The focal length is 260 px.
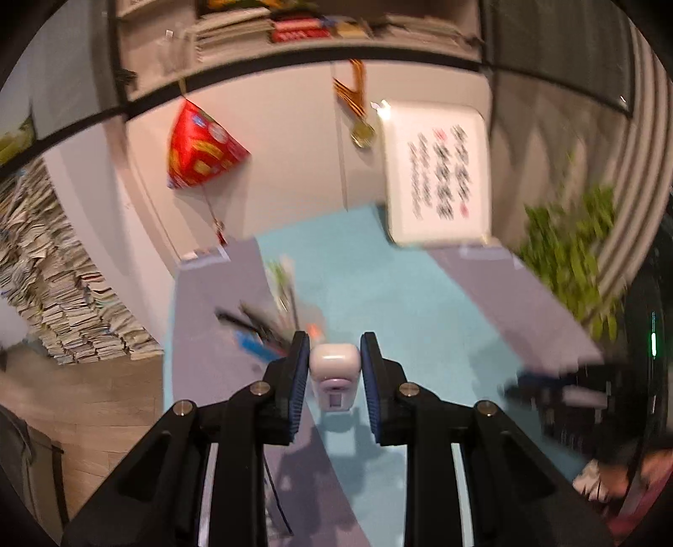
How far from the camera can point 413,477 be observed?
0.147 ft

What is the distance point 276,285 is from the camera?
8.51 inches

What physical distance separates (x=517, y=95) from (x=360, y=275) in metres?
0.824

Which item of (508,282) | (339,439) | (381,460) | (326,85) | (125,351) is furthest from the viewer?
(125,351)

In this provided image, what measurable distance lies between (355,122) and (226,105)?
31.6 cm

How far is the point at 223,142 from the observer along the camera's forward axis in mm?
436

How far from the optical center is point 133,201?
0.455 m

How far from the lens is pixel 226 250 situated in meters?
0.449

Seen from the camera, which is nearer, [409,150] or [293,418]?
[293,418]

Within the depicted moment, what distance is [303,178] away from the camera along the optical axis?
0.630 metres

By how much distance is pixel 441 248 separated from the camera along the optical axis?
404mm

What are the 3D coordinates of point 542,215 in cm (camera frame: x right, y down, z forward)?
(47.4, -13.8, 44.7)

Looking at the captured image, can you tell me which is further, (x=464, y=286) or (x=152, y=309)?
(x=152, y=309)

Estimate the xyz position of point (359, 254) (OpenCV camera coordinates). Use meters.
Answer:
(0.034, -0.032, 0.409)

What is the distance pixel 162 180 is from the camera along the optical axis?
19.51 inches

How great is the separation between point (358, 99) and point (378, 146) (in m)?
0.148

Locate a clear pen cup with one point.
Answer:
[282, 312]

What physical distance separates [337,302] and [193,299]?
0.230 meters
